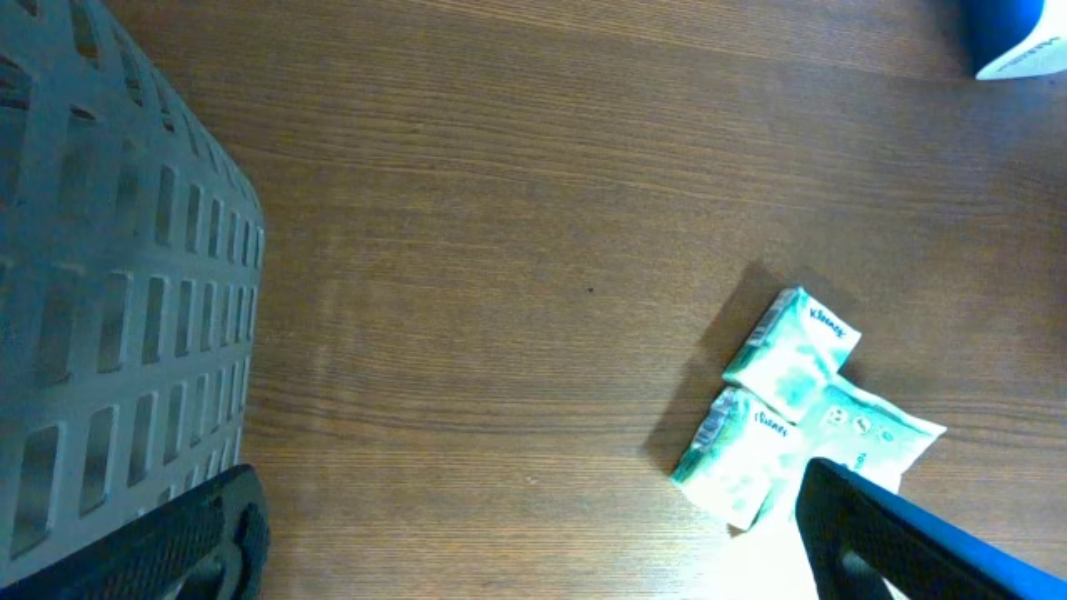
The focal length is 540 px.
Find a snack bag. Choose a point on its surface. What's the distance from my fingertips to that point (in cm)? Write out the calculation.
Where the fingertips would meet: pixel (530, 493), depth ~ 9.5 cm
Snack bag: pixel (794, 352), depth ~ 34.4 cm
Forward = object depth - fingertip depth = 34.4 - 9.5 = 24.9 cm
Right of the fingertips ~ 16.6 cm
Down from the fingertips ~ -0.1 cm
Straight-line distance = sqrt(forward**2 + right**2 + down**2) = sqrt(24.9**2 + 16.6**2 + (-0.1)**2) = 29.9 cm
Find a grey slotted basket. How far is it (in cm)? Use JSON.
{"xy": [130, 215], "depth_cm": 14.8}
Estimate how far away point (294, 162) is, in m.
0.332
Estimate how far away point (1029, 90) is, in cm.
41.1
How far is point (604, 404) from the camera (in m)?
0.357
